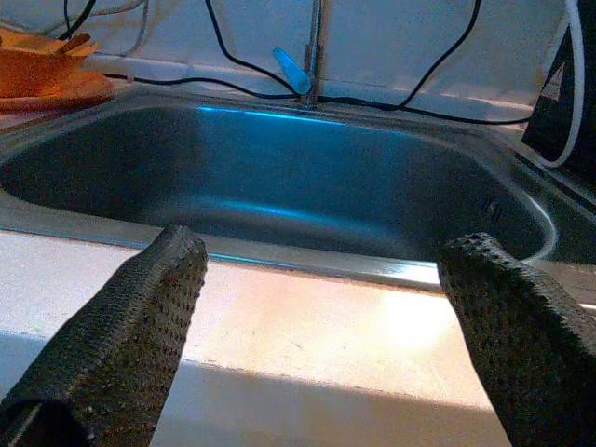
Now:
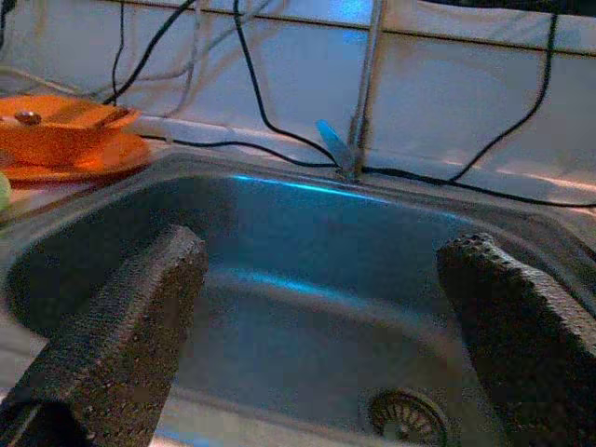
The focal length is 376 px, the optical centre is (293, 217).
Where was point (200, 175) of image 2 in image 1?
[165, 106]
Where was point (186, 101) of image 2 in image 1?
[144, 36]
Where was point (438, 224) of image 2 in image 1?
[388, 141]
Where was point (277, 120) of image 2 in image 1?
[235, 49]
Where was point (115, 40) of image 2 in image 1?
out of view
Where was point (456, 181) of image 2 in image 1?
[405, 105]
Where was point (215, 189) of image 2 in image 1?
[181, 120]
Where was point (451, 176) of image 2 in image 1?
[400, 101]
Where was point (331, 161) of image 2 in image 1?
[290, 91]
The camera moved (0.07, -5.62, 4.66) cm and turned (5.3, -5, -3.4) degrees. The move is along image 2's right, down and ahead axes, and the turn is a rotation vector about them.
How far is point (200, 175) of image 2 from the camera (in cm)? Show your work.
In image 1: (165, 106)
Lens distortion: small
Without the rotation = (165, 106) rotated by (-5.3, 5, 3.4) degrees = (209, 139)
Parallax in y = 139 − 175 = -36 px
Pixels from centre = 139 − 217 = -78 px
Depth = (focal length × move down − pixels from centre × move ahead) ÷ parallax = (376 × (-5.62) − (-78) × 4.66) ÷ (-36) = (-2113.12 − (-363.48)) ÷ (-36) = -1749.64 ÷ (-36) = 48.6 cm
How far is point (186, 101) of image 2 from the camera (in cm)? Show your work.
In image 1: (144, 36)
Lens distortion: small
Without the rotation = (144, 36) rotated by (-5.3, 5, 3.4) degrees = (195, 75)
Parallax in y = 75 − 101 = -26 px
Pixels from centre = 75 − 217 = -142 px
Depth = (focal length × move down − pixels from centre × move ahead) ÷ parallax = (376 × (-5.62) − (-142) × 4.66) ÷ (-26) = (-2113.12 − (-661.72)) ÷ (-26) = -1451.4 ÷ (-26) = 55.8 cm
